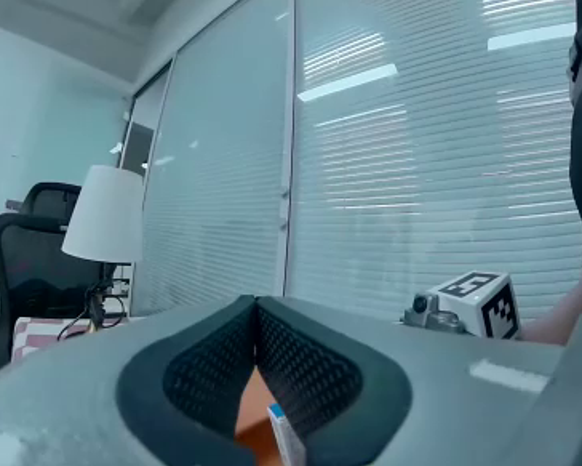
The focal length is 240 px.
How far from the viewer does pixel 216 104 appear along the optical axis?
3.186ft

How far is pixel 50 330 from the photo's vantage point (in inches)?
15.21

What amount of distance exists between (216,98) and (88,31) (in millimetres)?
2164

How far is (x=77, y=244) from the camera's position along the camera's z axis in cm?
31.2

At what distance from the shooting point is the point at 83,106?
1478 millimetres

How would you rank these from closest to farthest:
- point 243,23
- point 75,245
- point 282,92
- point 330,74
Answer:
point 75,245 → point 330,74 → point 282,92 → point 243,23

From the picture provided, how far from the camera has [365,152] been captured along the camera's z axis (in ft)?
2.05

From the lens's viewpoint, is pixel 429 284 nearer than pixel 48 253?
Yes

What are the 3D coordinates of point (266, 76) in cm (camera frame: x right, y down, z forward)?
(-8.1, -60.9, 81.3)

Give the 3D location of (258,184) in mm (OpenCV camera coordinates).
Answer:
(-107, -159, 787)

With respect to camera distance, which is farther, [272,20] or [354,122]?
[272,20]

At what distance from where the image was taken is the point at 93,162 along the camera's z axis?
5.364 feet

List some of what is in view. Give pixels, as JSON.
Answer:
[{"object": "orange box", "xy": [259, 421]}]

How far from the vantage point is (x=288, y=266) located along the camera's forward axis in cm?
70.8

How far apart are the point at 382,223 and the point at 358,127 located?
0.892 ft

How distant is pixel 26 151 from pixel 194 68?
5.240 feet

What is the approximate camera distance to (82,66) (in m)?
1.39

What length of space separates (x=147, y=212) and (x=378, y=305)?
1230mm
